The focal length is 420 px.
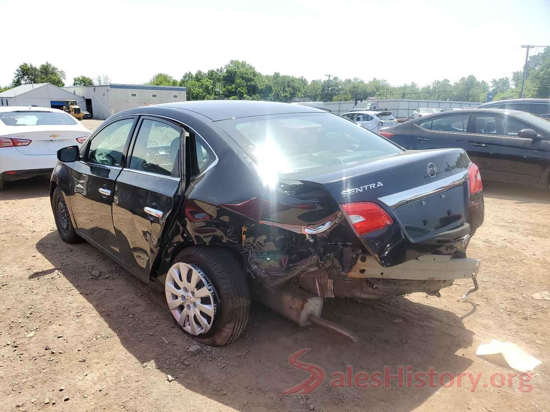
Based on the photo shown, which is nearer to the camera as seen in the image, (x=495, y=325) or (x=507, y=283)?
(x=495, y=325)

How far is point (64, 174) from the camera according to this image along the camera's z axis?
466cm

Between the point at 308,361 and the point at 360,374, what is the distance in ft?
1.15

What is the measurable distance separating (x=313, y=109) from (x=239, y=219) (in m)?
1.65

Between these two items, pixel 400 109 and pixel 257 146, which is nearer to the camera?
pixel 257 146

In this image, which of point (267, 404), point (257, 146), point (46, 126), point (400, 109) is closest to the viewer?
point (267, 404)

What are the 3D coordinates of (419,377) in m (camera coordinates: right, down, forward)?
(0.91, 1.08, 2.60)

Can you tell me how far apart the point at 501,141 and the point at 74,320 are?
23.7 ft

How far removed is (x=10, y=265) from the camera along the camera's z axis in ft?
14.7

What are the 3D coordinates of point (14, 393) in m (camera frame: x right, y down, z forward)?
(-1.58, 1.14, 2.52)

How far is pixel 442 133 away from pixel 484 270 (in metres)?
4.57

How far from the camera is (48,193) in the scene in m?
8.04

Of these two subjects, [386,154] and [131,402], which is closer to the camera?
[131,402]

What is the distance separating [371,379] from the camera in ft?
8.52

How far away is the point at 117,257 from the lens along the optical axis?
3.75 m

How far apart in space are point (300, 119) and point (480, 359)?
85.5 inches

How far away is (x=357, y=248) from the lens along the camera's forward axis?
238cm

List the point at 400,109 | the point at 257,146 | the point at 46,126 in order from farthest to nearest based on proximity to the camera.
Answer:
the point at 400,109 → the point at 46,126 → the point at 257,146

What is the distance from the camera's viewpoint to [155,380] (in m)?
2.62

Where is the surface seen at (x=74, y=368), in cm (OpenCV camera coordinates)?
(-133, 108, 275)

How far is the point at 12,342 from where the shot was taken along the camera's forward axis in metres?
3.05

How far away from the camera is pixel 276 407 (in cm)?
236

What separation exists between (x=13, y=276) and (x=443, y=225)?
13.4 feet
